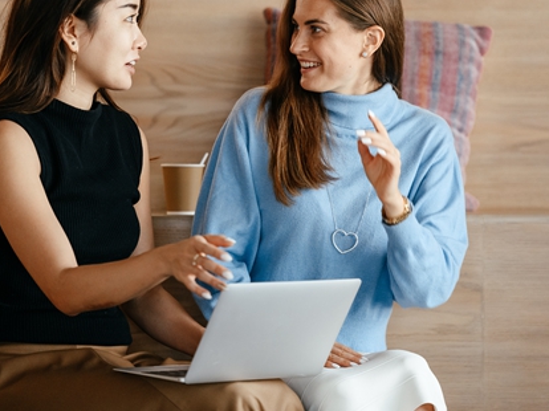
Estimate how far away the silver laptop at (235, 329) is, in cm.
197.4
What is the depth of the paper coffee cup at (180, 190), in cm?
252.9
